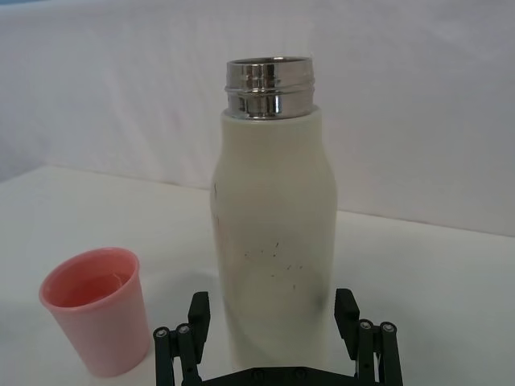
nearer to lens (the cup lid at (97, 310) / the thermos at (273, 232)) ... the thermos
